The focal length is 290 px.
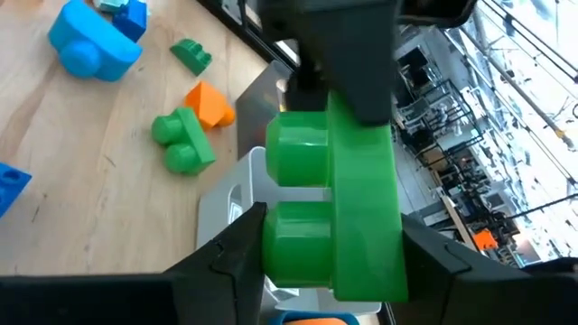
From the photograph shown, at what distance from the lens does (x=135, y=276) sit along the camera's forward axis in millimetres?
35

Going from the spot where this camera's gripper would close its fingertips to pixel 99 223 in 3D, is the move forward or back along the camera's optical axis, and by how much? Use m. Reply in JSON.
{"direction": "forward", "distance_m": 0.100}

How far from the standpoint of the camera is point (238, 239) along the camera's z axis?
7.4 cm

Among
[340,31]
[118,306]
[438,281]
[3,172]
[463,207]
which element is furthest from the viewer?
[463,207]

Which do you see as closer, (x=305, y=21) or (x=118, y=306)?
(x=118, y=306)

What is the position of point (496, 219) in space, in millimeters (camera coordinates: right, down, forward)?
(1759, 473, 2479)

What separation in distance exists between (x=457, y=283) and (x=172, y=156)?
261 mm

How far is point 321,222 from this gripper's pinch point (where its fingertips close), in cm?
2.7

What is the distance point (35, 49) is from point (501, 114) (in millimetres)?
5225

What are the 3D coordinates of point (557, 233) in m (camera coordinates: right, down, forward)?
(3.213, 0.828, 3.485)

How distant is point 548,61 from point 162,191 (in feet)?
15.76

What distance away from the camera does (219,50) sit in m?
0.48

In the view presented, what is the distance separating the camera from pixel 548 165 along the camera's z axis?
3.74 m

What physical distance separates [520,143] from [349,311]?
4.90 metres

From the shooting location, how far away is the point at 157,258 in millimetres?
231

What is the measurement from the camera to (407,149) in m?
4.75

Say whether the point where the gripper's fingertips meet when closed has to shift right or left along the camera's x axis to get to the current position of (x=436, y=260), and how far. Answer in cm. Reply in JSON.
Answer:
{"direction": "right", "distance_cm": 2.1}

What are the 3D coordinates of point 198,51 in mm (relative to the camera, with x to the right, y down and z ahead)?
(-121, -148, 381)

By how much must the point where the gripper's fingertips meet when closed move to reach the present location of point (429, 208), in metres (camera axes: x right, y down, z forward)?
(1.236, 0.381, 2.506)

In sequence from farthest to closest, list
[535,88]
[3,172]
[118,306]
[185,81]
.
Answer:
[535,88], [185,81], [3,172], [118,306]

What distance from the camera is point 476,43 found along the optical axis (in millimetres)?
4460

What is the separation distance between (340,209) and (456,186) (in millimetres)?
5027

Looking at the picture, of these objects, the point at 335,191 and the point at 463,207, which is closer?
the point at 335,191

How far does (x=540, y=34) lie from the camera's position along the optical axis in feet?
11.77

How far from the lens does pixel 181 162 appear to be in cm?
27.3

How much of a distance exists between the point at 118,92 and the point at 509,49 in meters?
5.20

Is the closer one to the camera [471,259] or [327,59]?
[471,259]
